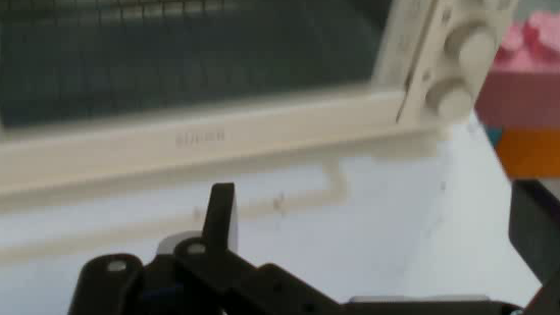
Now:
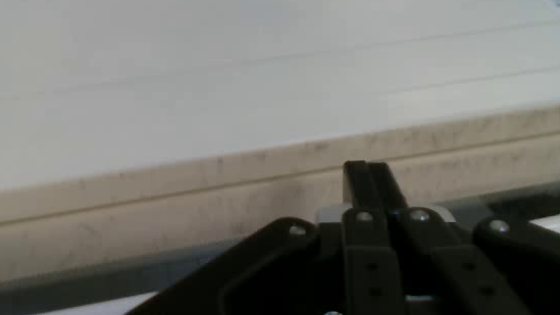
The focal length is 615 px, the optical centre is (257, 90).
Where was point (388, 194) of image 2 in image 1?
on the gripper
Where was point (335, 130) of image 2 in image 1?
out of view
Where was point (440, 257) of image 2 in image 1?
on the gripper
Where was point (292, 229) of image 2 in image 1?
on the gripper
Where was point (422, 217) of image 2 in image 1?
on the gripper
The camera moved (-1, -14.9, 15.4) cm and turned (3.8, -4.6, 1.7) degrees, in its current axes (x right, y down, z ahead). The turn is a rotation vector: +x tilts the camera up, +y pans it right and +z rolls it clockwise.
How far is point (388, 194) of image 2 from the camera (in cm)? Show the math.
Same point in image 1: it moves with the camera, so can't triangulate
Estimated depth: about 16.0 cm
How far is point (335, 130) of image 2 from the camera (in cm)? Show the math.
Same point in image 1: out of view, so can't triangulate
Estimated depth: about 23.1 cm
